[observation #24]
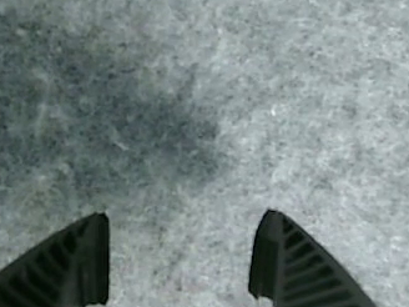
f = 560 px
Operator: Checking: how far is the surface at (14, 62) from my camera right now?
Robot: Estimated at 14.5 centimeters.
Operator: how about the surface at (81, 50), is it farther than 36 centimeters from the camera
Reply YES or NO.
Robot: NO
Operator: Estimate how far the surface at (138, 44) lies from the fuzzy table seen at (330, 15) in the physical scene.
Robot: They're about 5.2 centimeters apart.
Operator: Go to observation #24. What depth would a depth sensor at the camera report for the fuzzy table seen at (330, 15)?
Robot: Approximately 15.0 centimeters.
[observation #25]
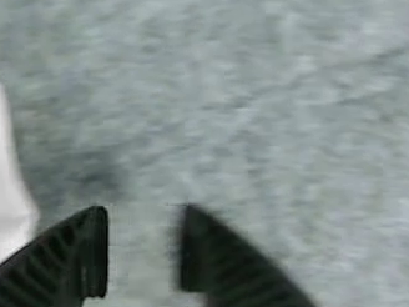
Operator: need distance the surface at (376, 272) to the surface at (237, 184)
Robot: Straight line: 4.5 centimeters.
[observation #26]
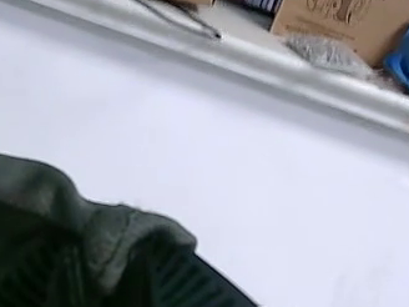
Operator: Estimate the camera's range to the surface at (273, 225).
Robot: I'd say 62.1 centimeters.
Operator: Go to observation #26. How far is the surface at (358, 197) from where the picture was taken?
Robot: The surface at (358, 197) sits about 60.4 centimeters away.
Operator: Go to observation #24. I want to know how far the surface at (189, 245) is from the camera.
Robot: It's roughly 15.0 centimeters from the lens.
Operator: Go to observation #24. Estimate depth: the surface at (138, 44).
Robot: 14.8 centimeters or so.
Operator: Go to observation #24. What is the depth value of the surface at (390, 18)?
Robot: It's roughly 15.1 centimeters from the lens.
